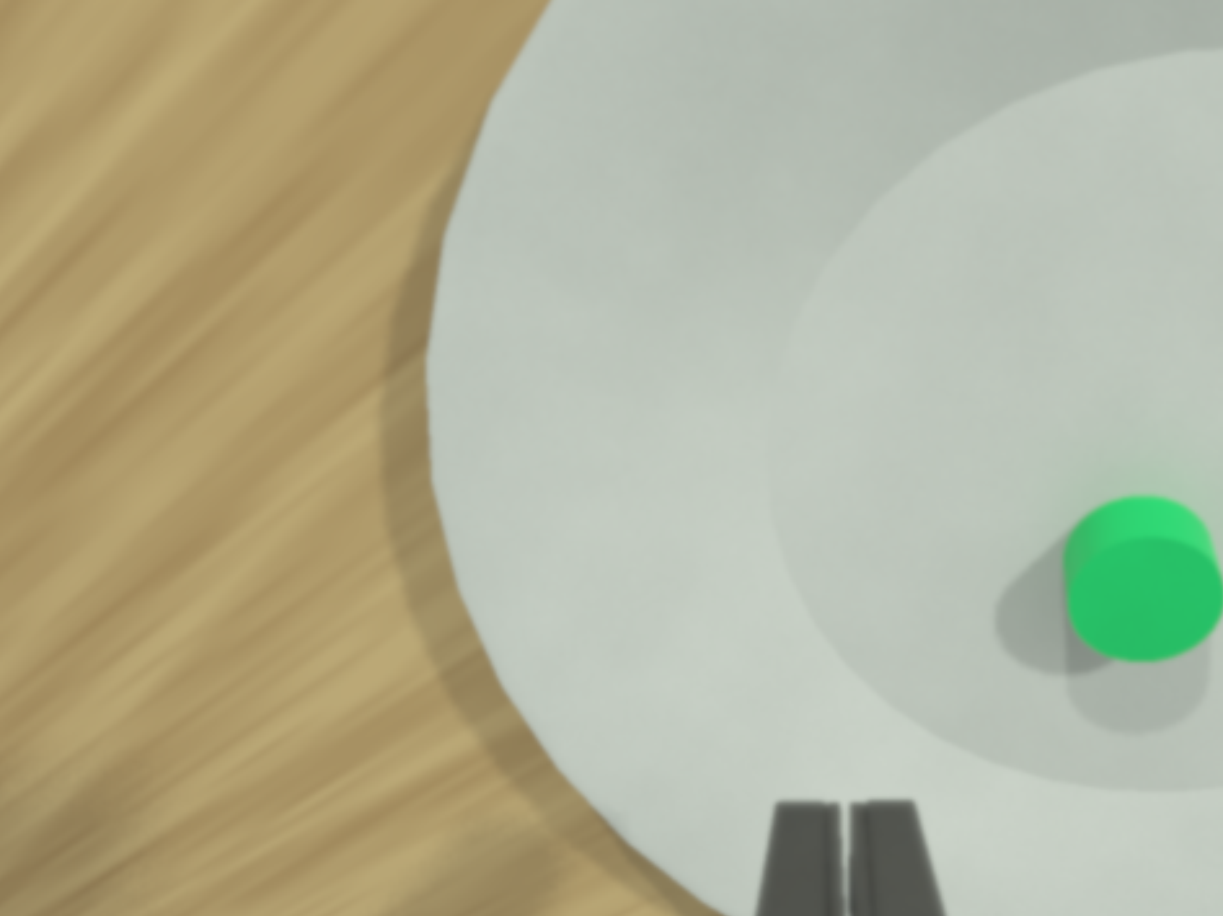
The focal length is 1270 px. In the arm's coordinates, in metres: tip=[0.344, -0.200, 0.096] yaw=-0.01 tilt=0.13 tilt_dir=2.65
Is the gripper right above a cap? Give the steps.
Cap: at (1144, 580)
Where the gripper would land: (882, 500)
Gap right in the picture ≈ 0.039 m
Gap up in the picture ≈ -0.005 m
Picture right, in the arm's axes = (cos(yaw), sin(yaw)) = (cos(-0.01), sin(-0.01)) = (1.000, -0.010)
Picture up, in the arm's axes = (-sin(yaw), cos(yaw)) = (0.010, 1.000)
Move = gap right × picture right + gap up × picture up = 0.039 × (1.000, -0.010) + (-0.005) × (0.010, 1.000) = (0.039, -0.005) m
New position = tip + move = (0.344, -0.200) + (0.039, -0.005) = (0.383, -0.205) m
Distance to move = √(0.039² + (-0.005)²) = 0.039 m
Lined up (within 0.02 m)? 0.039 ≥ 0.02, so no
